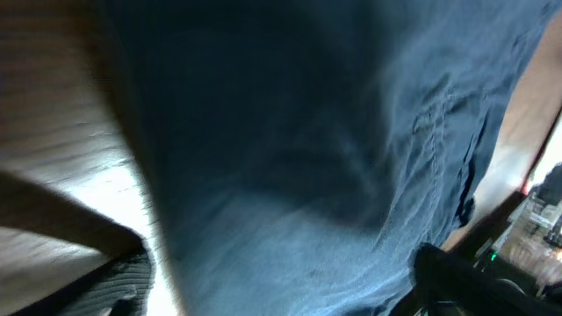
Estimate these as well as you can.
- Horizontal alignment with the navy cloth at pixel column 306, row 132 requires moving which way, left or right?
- right
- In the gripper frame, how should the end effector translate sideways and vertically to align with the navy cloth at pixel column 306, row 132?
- 1.1 cm to the right / 3.0 cm up
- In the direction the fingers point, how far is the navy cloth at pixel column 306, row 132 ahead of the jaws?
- 4.1 cm
